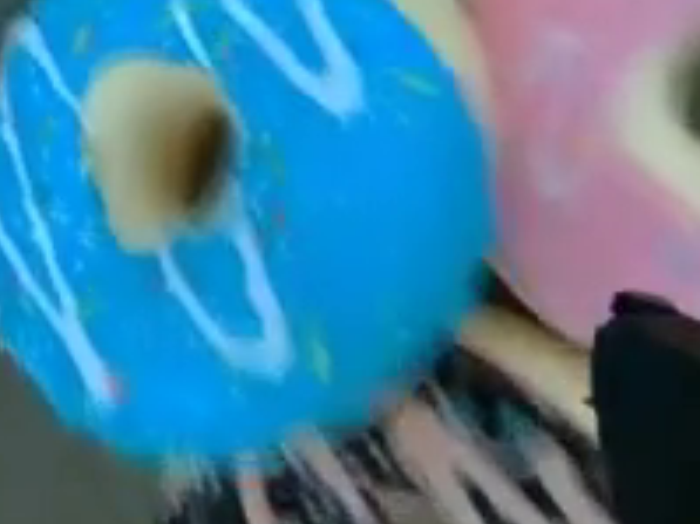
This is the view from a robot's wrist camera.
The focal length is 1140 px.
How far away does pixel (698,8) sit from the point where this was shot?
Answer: approx. 0.152 metres
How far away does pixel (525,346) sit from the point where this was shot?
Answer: approx. 0.167 metres
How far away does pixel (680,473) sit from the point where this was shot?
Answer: approx. 0.096 metres
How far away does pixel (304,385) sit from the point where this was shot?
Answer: approx. 0.146 metres
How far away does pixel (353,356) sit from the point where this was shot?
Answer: approx. 0.146 metres
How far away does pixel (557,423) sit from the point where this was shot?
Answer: approx. 0.169 metres
